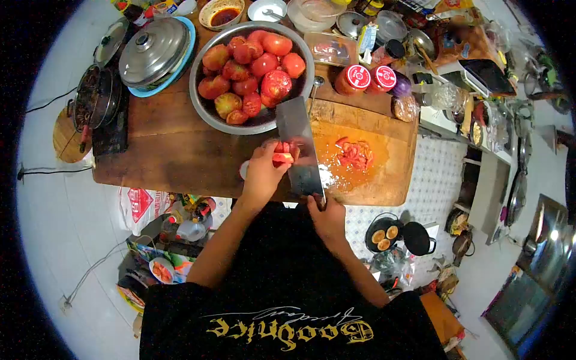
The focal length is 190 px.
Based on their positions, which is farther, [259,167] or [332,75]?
[332,75]

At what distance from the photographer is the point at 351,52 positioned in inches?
17.35

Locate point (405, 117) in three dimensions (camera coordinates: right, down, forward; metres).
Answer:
(0.368, -0.230, 0.535)

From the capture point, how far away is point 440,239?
5.344ft

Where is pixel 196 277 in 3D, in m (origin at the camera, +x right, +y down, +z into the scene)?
(-0.190, 0.174, 0.273)

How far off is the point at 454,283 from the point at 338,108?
2798mm

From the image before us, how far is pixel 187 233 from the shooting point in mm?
1036

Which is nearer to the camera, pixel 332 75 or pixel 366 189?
pixel 332 75

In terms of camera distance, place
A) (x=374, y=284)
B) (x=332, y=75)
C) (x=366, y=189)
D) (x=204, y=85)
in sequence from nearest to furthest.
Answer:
(x=374, y=284)
(x=204, y=85)
(x=332, y=75)
(x=366, y=189)

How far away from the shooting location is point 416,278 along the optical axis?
1.74 metres

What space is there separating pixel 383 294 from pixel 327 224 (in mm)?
213

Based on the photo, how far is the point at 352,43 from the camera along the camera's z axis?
16.84 inches

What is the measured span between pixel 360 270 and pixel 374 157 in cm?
36.4

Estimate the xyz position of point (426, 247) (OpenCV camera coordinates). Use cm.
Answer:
(101.8, 50.8, 115.7)

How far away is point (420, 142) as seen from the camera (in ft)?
4.22

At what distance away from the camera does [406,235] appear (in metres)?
1.37

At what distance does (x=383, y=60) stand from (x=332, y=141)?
1.093 ft

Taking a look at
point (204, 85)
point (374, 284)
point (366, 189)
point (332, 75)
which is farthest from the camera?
point (366, 189)

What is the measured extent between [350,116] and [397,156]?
21.8cm

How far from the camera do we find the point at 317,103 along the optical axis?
50.5cm

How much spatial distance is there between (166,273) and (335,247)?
97.2 centimetres

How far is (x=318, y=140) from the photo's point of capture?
0.54 m
